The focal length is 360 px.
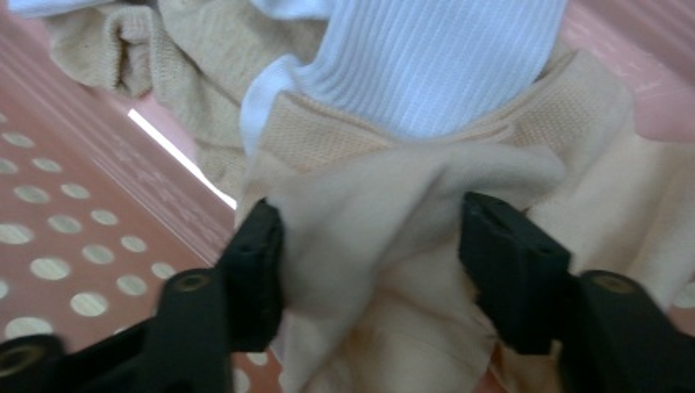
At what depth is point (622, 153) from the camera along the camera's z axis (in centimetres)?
11.2

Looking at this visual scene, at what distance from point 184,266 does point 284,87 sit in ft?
0.263

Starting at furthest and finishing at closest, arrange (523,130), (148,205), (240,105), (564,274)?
1. (148,205)
2. (240,105)
3. (523,130)
4. (564,274)

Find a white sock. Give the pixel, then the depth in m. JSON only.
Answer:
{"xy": [443, 56], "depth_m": 0.111}

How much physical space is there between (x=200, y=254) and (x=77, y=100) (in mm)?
84

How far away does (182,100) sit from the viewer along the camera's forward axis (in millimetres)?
127

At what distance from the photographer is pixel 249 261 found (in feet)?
0.226

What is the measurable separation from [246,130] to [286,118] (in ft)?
0.055

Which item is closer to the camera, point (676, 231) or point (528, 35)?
point (676, 231)

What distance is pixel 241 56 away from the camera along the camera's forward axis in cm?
11.6

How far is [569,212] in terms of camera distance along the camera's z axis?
0.093 metres

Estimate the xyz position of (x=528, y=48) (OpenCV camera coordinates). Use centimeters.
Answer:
(5.7, -4.6, 11.1)

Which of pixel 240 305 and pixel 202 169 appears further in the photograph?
pixel 202 169

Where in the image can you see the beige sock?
(394, 203)

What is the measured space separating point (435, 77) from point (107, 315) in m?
0.119

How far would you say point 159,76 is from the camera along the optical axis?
0.126m

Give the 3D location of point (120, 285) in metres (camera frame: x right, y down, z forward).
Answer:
(-0.071, 0.028, 0.110)

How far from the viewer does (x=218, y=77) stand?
12.0 cm

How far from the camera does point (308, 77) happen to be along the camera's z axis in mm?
101
